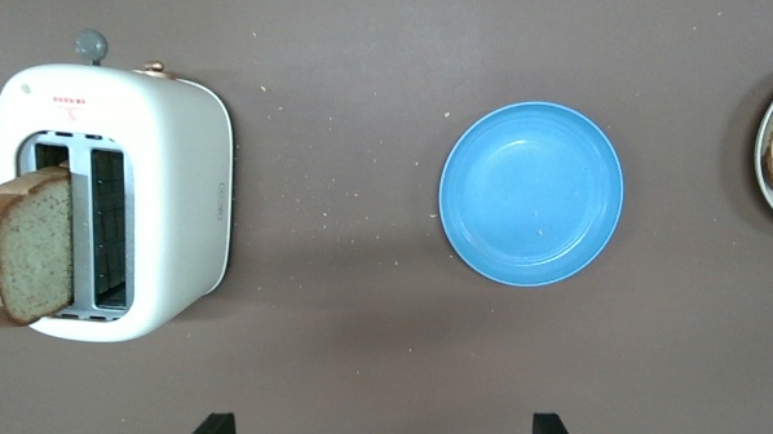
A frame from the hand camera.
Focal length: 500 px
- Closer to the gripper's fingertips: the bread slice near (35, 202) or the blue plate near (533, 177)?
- the bread slice
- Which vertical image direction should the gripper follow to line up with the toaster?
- up
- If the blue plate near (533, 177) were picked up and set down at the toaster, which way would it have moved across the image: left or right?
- left
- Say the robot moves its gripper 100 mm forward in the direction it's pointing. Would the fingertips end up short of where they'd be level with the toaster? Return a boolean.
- true
